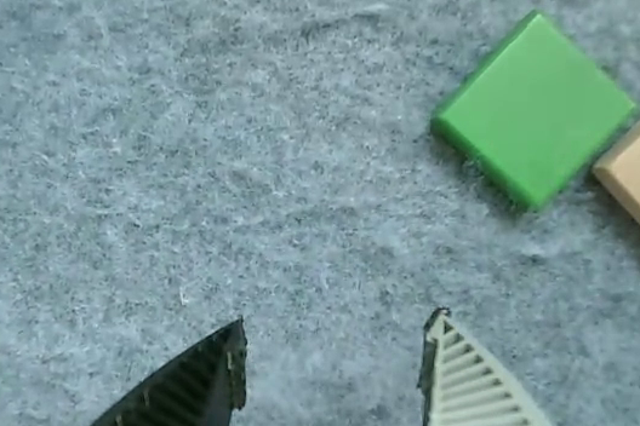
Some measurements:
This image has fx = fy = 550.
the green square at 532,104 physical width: 3.6 cm.
